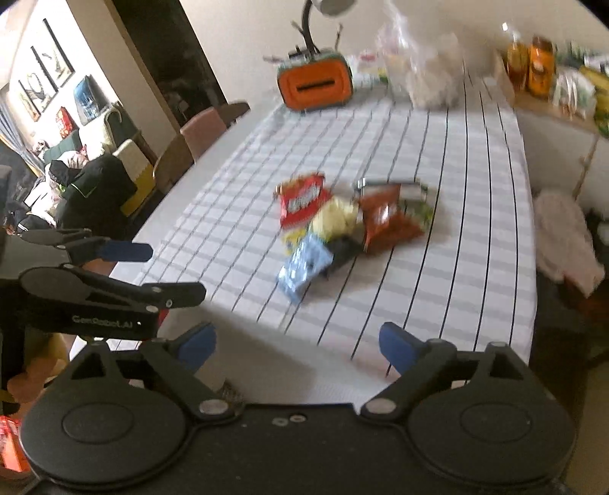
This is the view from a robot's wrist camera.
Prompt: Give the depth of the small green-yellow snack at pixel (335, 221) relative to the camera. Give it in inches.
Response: 15.4 in

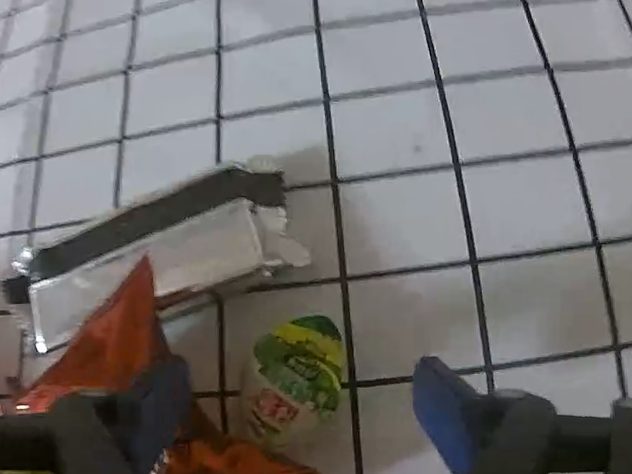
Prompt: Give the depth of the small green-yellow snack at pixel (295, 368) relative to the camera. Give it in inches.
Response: 7.2 in

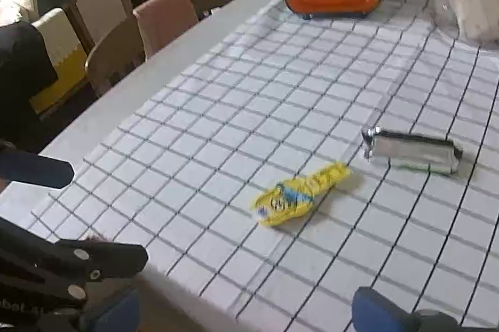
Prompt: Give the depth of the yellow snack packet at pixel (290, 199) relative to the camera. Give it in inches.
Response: 17.1 in

